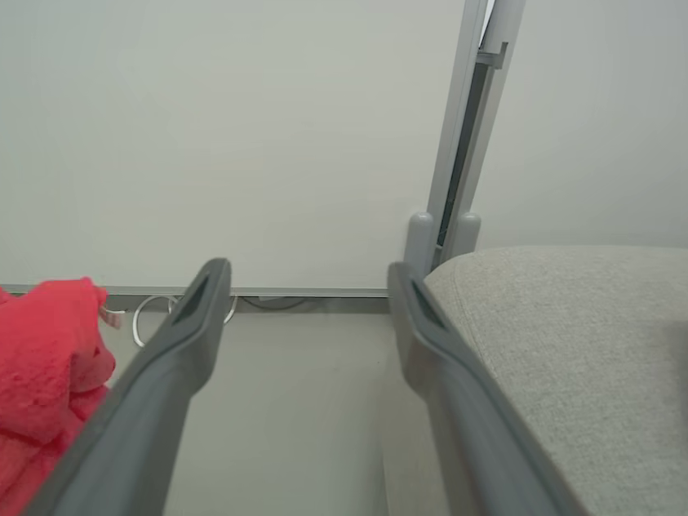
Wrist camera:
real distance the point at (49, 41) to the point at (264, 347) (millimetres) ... 568
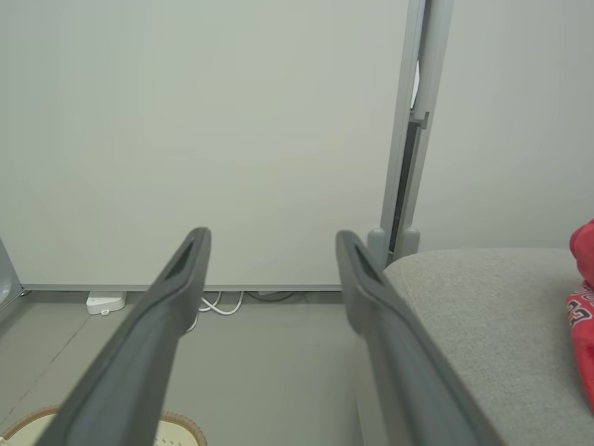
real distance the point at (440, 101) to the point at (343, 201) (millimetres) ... 272
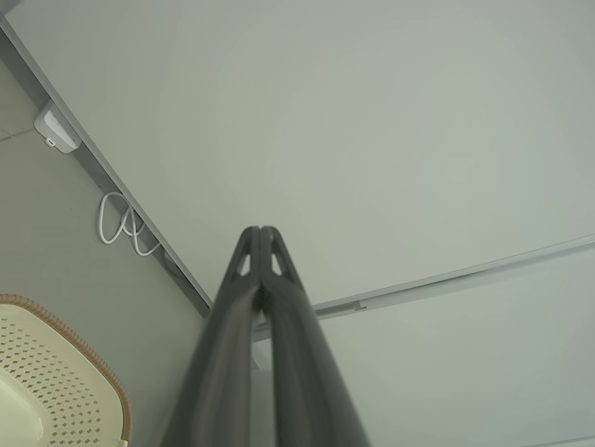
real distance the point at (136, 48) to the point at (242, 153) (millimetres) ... 280
